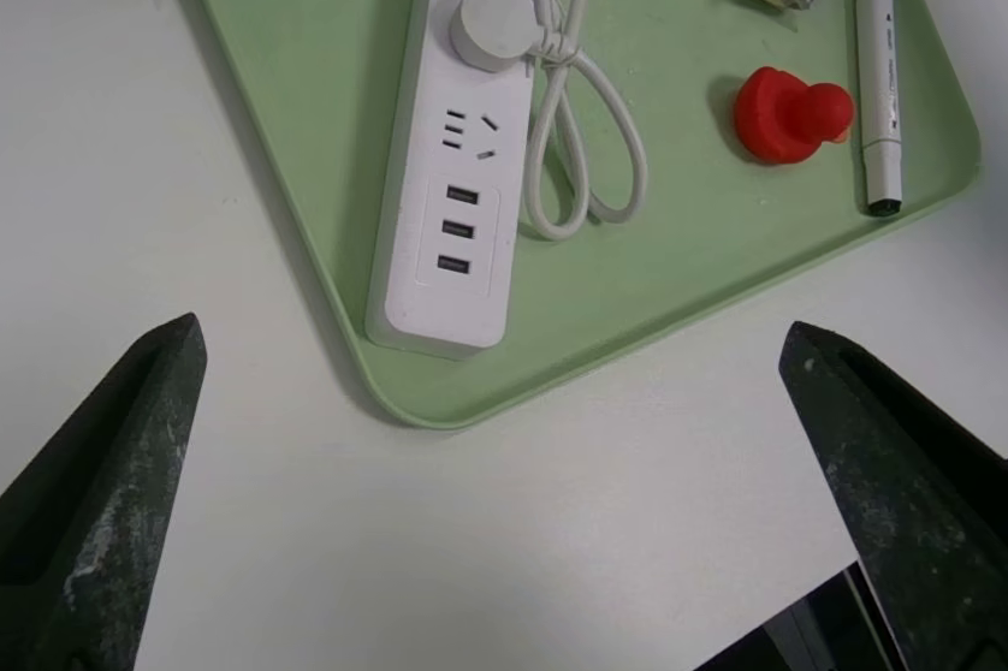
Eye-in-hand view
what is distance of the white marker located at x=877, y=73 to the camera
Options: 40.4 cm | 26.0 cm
40.4 cm
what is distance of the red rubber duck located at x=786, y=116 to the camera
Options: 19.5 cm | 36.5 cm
36.5 cm
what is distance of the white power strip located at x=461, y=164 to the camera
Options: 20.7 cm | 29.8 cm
29.8 cm
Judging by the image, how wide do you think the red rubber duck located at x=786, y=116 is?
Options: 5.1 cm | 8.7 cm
5.1 cm
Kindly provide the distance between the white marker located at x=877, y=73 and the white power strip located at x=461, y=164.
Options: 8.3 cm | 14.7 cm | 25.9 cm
25.9 cm
